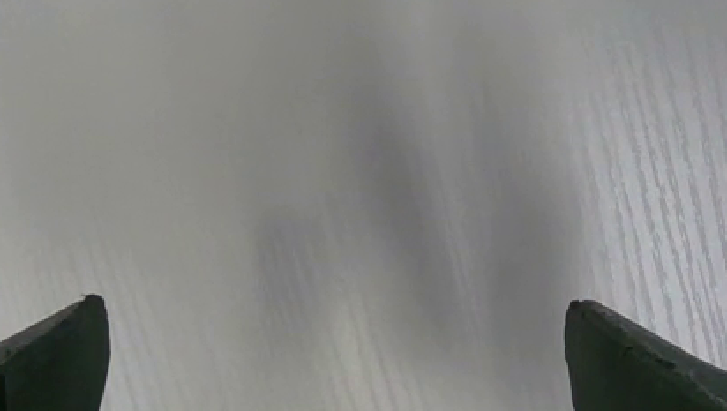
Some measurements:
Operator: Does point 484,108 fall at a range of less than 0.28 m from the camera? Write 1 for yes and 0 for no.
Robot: 1
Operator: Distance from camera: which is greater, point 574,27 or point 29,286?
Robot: point 29,286
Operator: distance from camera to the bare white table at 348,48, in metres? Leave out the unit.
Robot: 0.208
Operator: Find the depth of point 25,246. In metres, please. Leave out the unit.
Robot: 0.228
